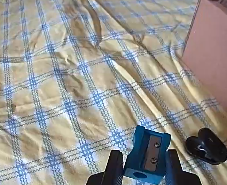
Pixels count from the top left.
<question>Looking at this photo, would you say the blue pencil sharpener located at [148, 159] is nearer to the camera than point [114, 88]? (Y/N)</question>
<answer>Y.</answer>
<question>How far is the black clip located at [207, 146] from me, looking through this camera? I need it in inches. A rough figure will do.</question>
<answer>6</answer>
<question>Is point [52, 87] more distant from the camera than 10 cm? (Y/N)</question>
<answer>Y.</answer>
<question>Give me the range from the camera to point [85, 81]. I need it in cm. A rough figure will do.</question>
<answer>22</answer>
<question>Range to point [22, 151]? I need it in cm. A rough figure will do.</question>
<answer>17</answer>
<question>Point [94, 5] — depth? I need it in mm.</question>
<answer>332</answer>
